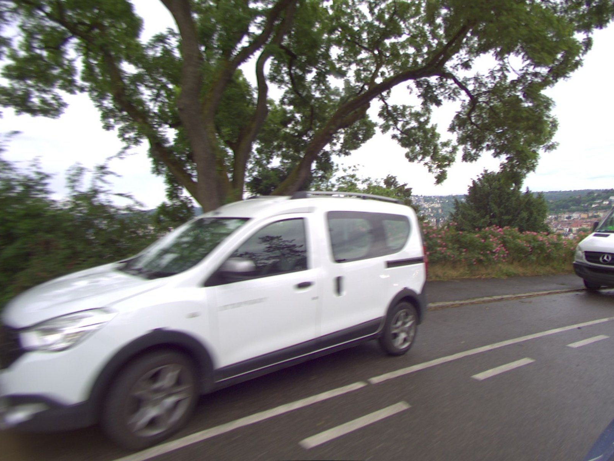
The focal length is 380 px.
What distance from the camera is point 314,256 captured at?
142 inches

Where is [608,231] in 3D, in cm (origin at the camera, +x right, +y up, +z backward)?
(724, -2, -885)

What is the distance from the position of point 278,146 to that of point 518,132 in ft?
31.2

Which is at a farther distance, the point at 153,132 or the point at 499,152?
the point at 499,152

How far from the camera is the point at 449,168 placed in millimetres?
15821

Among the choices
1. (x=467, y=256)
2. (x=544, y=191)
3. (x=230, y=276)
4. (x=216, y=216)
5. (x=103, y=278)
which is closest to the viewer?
(x=103, y=278)

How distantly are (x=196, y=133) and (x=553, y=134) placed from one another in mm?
11903

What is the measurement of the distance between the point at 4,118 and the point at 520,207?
2326 centimetres

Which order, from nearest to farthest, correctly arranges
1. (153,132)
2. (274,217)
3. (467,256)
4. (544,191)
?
(274,217) < (153,132) < (467,256) < (544,191)

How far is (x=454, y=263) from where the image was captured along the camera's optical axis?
11.4 meters

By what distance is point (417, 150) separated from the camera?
16.5 meters

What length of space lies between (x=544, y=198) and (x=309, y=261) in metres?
21.7

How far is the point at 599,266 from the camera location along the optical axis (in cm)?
840

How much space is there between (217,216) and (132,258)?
3.50ft

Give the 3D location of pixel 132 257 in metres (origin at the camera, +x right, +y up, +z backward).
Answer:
(-1.80, -0.27, -4.00)

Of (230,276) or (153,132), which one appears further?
(153,132)

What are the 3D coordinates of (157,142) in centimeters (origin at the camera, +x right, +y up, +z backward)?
(-374, 213, -972)

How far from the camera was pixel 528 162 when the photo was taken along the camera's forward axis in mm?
11788

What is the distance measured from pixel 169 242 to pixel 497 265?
993 centimetres

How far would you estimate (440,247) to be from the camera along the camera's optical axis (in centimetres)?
1013

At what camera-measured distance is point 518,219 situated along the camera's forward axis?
19.5 metres

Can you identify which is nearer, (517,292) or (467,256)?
(517,292)

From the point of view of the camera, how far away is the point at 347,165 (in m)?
29.3
